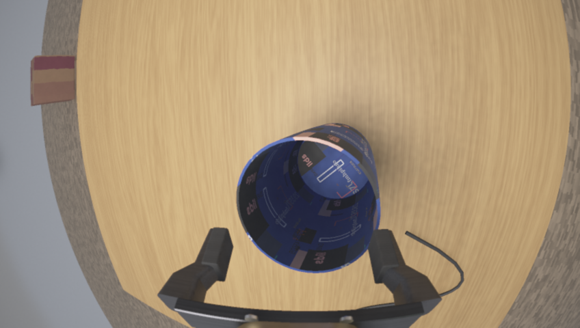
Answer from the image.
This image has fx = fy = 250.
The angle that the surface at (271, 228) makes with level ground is 89 degrees.
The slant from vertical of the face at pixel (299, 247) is 0 degrees.
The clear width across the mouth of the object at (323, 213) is 9.1 cm.
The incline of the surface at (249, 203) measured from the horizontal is 90 degrees.
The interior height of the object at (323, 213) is 13.3 cm.
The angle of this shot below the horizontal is 67 degrees.
